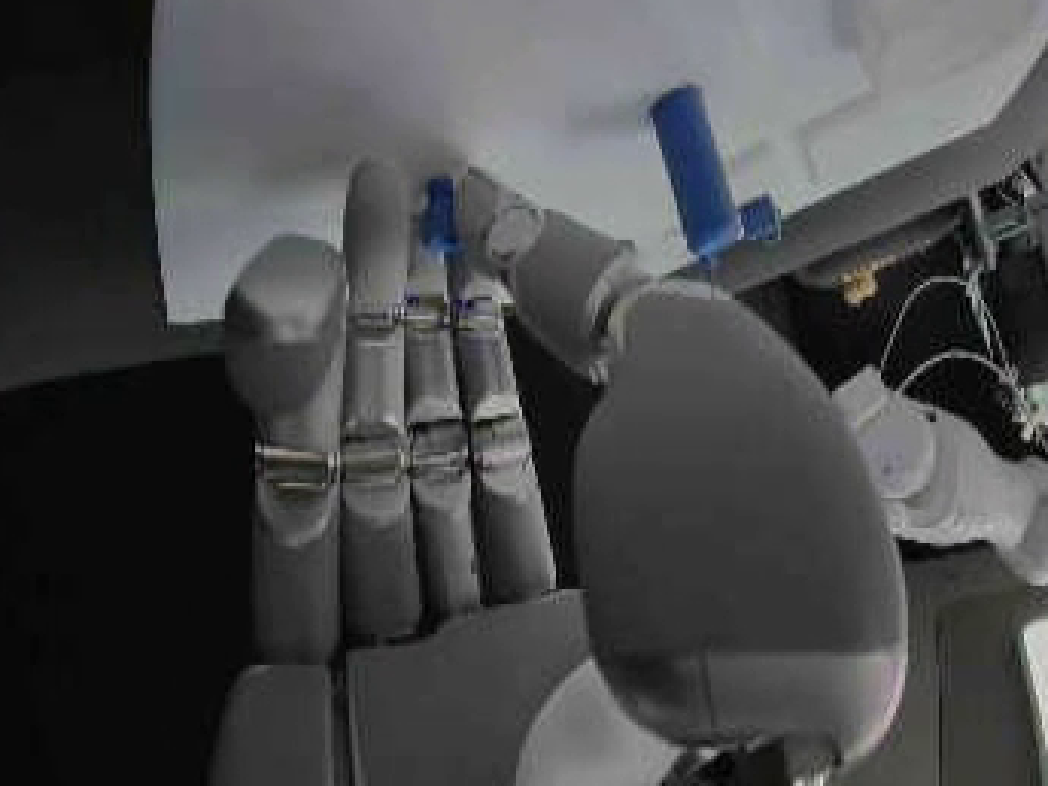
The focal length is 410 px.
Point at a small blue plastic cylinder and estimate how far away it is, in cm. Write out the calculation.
Position in the image: (694, 165)
Endpoints: (674, 92), (719, 253)
Size in pixels = sqrt((719 - 674)^2 + (253 - 92)^2) = 167 px
Actual size: about 4.3 cm
Distance = focal length * actual size / size in pixels = 410 * 4.3 / 167 = 10.6 cm
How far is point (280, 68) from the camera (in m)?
0.07
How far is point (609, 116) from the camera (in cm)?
13.1
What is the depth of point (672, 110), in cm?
11.0
